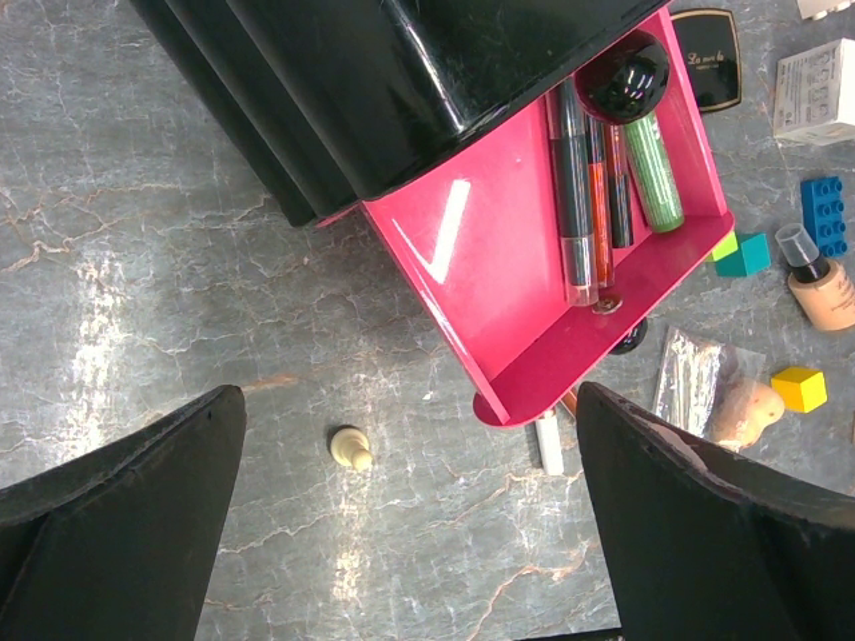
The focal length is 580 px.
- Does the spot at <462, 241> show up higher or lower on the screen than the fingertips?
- Higher.
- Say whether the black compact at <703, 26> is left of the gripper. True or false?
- False.
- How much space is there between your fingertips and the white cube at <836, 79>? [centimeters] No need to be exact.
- 42 cm.
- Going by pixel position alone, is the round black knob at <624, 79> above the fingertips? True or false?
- True.
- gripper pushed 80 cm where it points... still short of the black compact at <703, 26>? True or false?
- False.
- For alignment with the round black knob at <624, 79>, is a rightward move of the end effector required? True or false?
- True.
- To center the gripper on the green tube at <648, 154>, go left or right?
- Right.
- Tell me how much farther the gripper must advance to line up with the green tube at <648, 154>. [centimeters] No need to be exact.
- 17 cm.
